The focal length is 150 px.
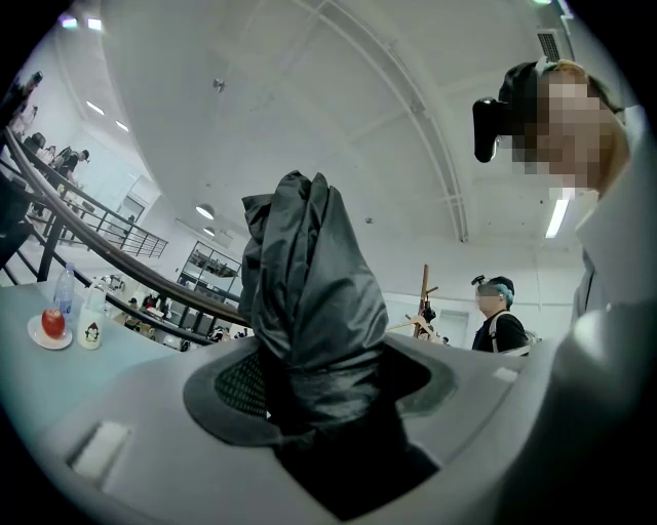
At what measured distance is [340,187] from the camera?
123.00 inches

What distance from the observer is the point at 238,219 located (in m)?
5.692

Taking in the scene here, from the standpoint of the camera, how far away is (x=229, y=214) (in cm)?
553.5

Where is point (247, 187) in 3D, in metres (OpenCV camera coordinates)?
(-2.207, -2.070, 3.941)

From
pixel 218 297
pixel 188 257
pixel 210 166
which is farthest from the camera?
pixel 218 297

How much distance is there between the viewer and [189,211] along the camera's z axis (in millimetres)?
4850

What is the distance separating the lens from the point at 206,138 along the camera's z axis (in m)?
2.518

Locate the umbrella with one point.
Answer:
[305,292]

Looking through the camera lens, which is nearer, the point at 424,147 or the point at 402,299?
the point at 424,147

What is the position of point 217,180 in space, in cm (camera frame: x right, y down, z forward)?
(-326.7, -237.7, 384.6)

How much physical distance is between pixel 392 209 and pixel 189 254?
7.950m

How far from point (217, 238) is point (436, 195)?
7303 mm

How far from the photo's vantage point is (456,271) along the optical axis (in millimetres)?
2770

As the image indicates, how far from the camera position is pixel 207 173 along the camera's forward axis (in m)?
3.593

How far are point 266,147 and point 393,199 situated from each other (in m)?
2.820

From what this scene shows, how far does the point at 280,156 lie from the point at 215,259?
19.008 feet

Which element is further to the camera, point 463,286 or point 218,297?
point 218,297

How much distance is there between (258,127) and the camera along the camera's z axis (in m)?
2.241
